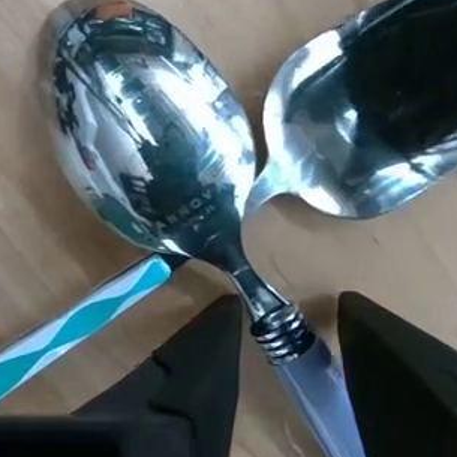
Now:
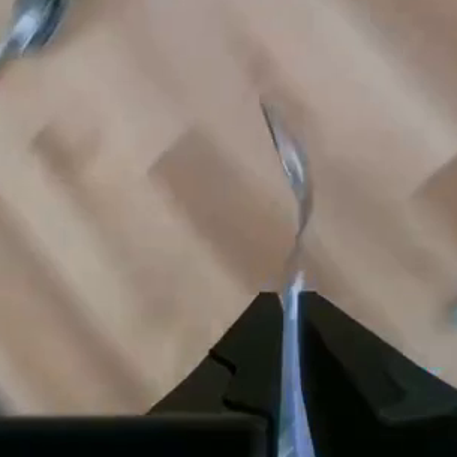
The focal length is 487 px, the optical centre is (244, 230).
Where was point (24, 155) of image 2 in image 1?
out of view
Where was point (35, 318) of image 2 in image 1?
out of view
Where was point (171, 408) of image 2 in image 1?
on the gripper
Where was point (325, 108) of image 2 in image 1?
out of view
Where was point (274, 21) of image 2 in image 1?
out of view
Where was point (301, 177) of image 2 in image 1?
out of view
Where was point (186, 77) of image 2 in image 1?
out of view
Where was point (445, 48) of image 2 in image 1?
out of view
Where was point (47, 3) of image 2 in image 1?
out of view
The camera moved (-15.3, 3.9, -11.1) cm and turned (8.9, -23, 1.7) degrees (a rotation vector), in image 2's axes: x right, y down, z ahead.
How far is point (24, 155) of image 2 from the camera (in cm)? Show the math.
In image 1: out of view, so can't triangulate
Estimated depth ≈ 29.3 cm
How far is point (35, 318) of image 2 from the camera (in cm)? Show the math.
In image 1: out of view, so can't triangulate
Estimated depth ≈ 30.4 cm
